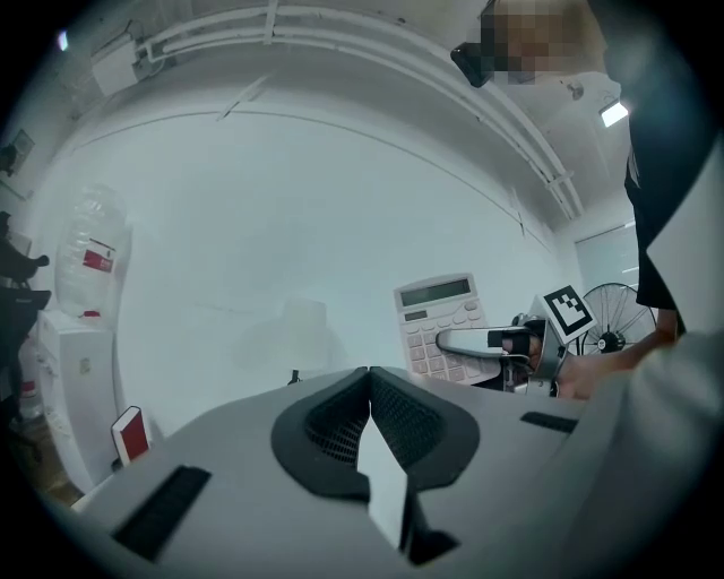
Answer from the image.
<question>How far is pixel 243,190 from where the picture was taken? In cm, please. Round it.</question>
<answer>about 58 cm</answer>
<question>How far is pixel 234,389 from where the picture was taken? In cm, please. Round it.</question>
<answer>about 44 cm</answer>
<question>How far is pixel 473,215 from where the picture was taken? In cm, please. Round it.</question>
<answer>about 100 cm</answer>
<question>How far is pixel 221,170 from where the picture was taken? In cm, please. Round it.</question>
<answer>about 55 cm</answer>
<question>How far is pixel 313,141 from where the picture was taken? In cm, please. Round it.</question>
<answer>about 73 cm</answer>
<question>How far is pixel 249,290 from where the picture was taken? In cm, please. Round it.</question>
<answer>about 53 cm</answer>
